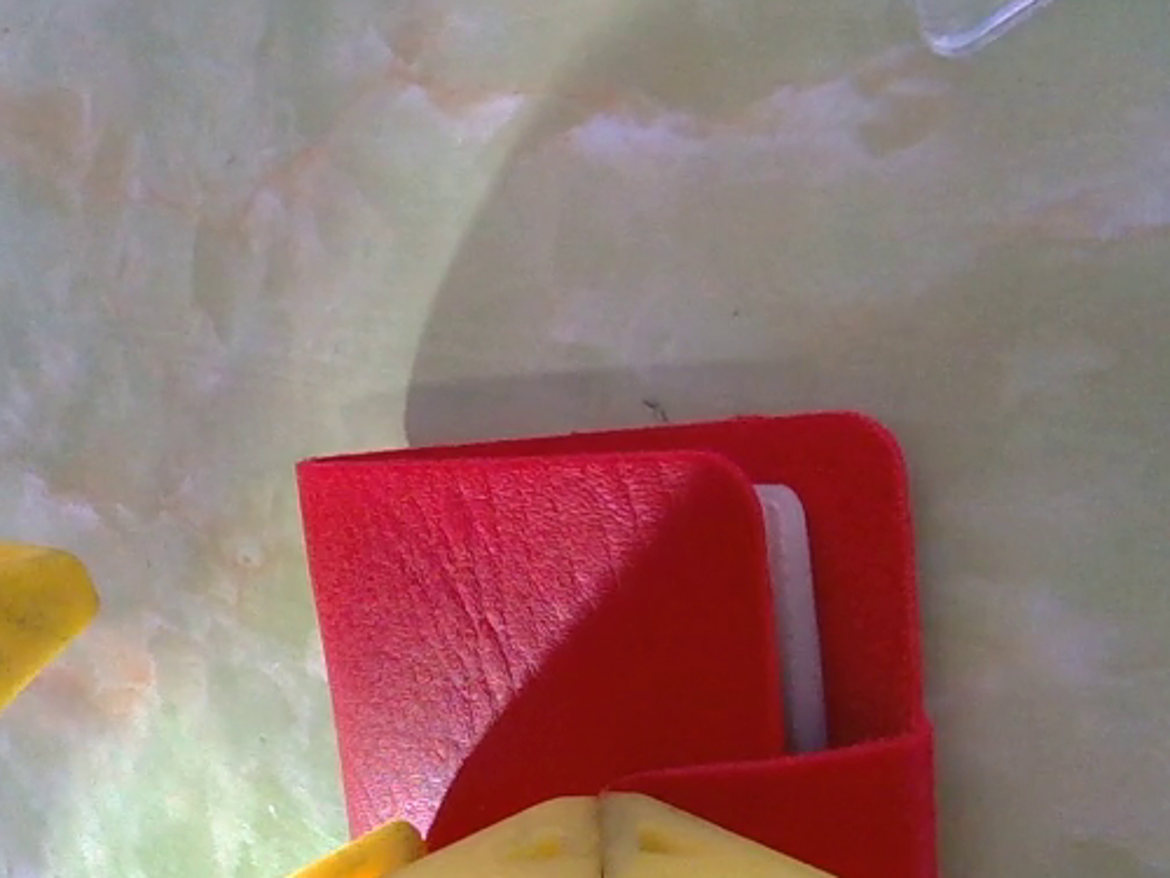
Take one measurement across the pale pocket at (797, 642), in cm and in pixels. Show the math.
True span ≈ 2.7 cm
Edge pixels: (777, 485), (812, 749)
Span in the image = √((812 - 777)² + (749 - 485)²) = 266 px
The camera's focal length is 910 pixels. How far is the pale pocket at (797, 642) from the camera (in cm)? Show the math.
Distance = focal length × true span / span in the image = 910 × 2.7 / 266 = 9.2 cm
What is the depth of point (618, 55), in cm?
10.2
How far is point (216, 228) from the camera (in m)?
0.151
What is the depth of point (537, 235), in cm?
11.2
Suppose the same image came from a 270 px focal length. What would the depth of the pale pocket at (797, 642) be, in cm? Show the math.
Distance = focal length × true span / span in the image = 270 × 2.7 / 266 = 2.7 cm
